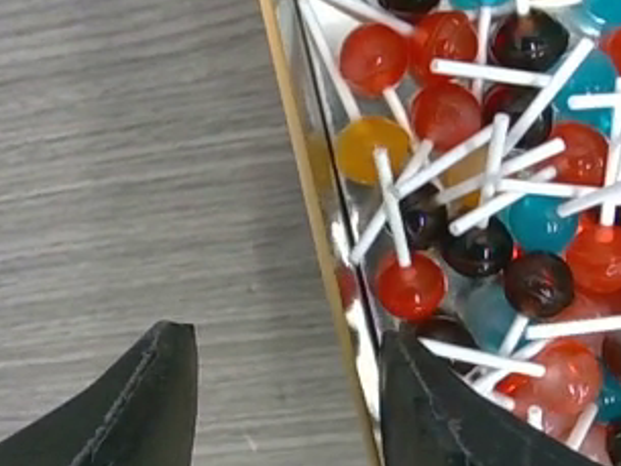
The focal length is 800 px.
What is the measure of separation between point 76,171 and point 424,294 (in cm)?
8.6

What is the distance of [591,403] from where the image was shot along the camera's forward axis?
0.157 meters

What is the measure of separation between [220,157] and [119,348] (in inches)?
2.07

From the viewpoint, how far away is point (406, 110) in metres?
0.168

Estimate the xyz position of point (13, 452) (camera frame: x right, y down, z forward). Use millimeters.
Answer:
(-33, 24, 86)

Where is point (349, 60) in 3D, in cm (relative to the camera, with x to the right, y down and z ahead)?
(0.8, -3.5, 16.4)

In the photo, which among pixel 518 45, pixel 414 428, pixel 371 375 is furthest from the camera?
pixel 371 375

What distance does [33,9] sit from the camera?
7.23 inches

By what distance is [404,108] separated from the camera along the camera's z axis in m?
0.168

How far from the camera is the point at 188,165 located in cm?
18.4

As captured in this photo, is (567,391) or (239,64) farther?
(239,64)

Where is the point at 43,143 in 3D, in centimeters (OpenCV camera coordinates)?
(-6.3, -2.1, 18.7)

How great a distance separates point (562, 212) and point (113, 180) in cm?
10.0

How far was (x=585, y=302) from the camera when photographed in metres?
0.158

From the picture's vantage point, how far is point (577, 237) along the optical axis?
6.10 inches

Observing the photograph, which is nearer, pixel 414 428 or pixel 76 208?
pixel 414 428

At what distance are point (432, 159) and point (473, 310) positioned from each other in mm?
32

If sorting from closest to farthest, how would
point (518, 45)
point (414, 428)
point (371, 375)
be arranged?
point (414, 428)
point (518, 45)
point (371, 375)

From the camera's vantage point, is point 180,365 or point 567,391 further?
point 567,391

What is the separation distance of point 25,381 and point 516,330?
0.389ft

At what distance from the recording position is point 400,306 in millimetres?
165

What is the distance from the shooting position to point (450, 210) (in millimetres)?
163

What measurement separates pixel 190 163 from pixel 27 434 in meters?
0.099
